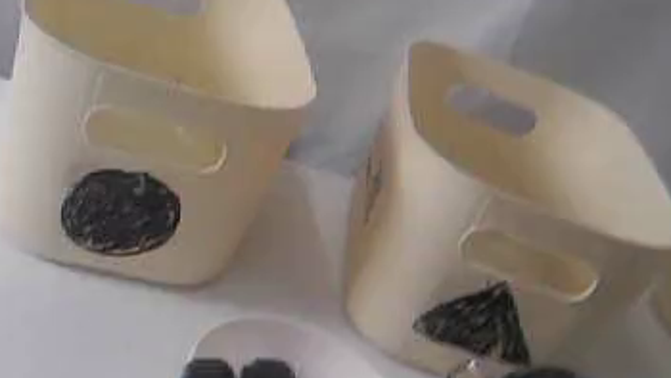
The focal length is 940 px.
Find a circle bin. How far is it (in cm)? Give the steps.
Pixel: (161, 85)
Endpoints: (15, 74), (282, 155)
Apparent size = √((282 − 15)² + (155 − 74)²) = 279 px
True size ≈ 15.7 cm
Depth = focal length × true size ÷ apparent size = 940 × 15.7 ÷ 279 = 52.9 cm
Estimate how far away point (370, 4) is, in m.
0.797
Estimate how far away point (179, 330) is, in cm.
55.9
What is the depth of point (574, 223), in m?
0.514
